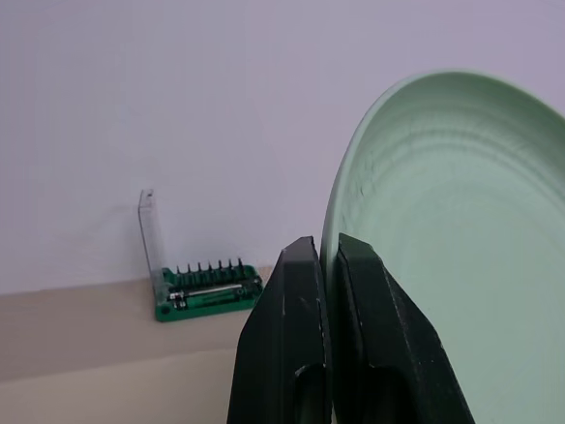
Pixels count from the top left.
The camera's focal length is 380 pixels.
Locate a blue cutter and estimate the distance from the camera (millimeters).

I can't tell, because I don't see any blue cutter.

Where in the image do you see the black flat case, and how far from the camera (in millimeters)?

No black flat case in view, so I can't say.

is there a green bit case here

Yes.

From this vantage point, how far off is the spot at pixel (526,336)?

Maybe 141 millimetres.

